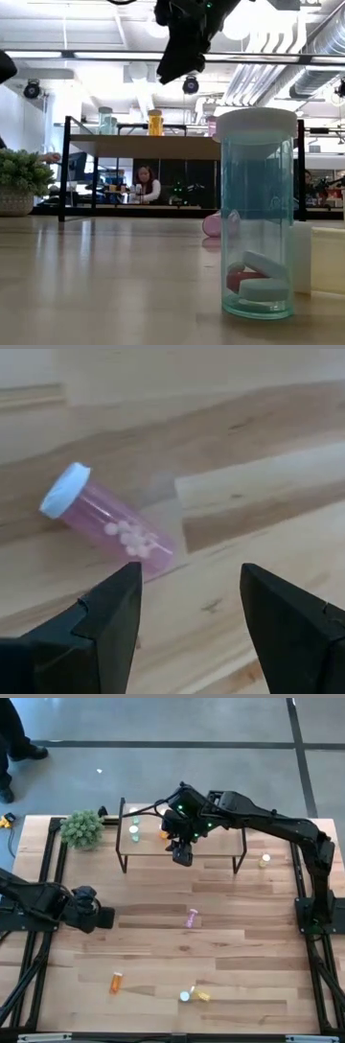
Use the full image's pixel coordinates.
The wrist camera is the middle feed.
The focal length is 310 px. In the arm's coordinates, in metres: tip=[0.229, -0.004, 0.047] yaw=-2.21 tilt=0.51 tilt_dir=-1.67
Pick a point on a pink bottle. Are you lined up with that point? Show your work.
Pink bottle: pixel (107, 526)
Where the gripper would land: (137, 550)
Offset right in the picture: about -0.017 m
Offset up in the picture: about 0.014 m
Picture right, in the arm's axes = (cos(yaw), sin(yaw)) = (cos(-2.21), sin(-2.21)) = (-0.597, -0.803)
Picture up, in the arm's axes = (-sin(yaw), cos(yaw)) = (0.803, -0.597)
Move = offset right * picture right + offset up * picture up = -0.017 * (-0.597, -0.803) + 0.014 * (0.803, -0.597) = (0.021, 0.005) m
Target = tip + move = (0.229, -0.004) + (0.021, 0.005) = (0.250, 0.001) m
Length of the move = sqrt(0.021^2 + 0.005^2) = 0.022 m
Lined up (within 0.02 m)? 0.022 >= 0.02, so no
